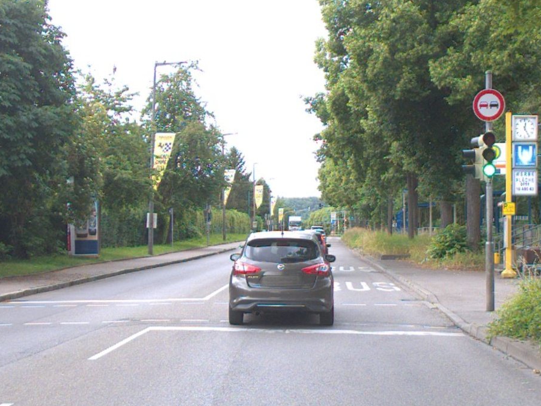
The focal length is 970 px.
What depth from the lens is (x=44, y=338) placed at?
47.3 feet

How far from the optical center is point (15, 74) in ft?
97.8

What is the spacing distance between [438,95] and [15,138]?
49.9ft

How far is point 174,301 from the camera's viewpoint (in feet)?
70.2

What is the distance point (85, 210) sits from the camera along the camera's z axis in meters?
40.8

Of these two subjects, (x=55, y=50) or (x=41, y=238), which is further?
(x=41, y=238)

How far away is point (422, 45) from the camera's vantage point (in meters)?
32.5

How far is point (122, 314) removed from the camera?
60.4 feet

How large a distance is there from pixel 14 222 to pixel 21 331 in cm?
2531

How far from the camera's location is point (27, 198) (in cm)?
3586

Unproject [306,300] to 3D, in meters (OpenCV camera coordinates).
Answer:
(0.57, 1.47, 15.27)

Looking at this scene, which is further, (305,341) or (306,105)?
(306,105)

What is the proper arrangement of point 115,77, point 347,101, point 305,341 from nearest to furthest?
point 305,341
point 347,101
point 115,77

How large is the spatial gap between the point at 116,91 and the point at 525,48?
24163 mm

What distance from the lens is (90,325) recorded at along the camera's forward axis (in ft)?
54.3

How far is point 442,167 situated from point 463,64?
588 cm

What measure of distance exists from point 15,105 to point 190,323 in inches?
640

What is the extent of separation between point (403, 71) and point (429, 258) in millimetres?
8221

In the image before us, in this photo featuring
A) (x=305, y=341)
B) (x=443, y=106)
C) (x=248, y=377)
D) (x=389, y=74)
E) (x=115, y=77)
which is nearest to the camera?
(x=248, y=377)

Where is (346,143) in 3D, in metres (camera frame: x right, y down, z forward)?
(3.46, -2.58, 44.26)

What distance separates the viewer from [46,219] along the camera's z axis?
39975 mm

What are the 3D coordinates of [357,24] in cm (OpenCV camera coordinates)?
(306, -595, 3417)

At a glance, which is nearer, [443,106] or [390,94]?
[390,94]
